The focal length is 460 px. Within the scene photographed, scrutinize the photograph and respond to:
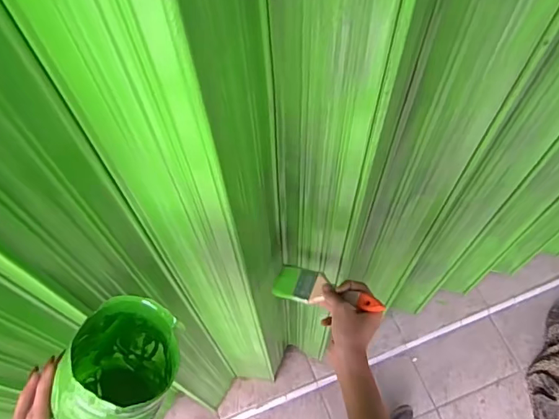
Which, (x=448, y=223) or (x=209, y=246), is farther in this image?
(x=448, y=223)

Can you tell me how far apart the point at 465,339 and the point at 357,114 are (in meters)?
1.155

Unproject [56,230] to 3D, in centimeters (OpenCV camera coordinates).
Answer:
(-19.7, 1.9, 41.0)

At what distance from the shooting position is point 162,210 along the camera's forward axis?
482 mm

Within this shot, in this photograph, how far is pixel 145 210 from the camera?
482 millimetres

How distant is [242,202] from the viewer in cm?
47.4

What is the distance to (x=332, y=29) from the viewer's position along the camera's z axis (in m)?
0.355

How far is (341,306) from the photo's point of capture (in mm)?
579

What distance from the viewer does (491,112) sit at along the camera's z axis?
1.635ft

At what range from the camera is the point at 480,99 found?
0.488 meters

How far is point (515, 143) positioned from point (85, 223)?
0.586 meters

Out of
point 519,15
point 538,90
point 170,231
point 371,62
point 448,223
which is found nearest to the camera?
point 371,62

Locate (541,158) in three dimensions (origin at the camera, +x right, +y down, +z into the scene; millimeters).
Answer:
(393, -77, 674)

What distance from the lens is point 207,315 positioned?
0.790 m

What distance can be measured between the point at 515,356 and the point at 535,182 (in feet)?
2.378

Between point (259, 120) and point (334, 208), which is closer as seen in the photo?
point (259, 120)

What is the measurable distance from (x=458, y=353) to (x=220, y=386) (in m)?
0.694

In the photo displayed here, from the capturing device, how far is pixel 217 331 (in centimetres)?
85.7

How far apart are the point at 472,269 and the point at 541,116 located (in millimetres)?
692

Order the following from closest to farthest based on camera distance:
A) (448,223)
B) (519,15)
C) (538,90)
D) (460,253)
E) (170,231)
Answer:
(519,15) < (170,231) < (538,90) < (448,223) < (460,253)

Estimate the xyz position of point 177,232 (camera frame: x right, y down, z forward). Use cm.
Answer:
(-11.5, 2.6, 52.3)

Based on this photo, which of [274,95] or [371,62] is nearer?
[371,62]

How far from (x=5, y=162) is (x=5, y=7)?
109 mm
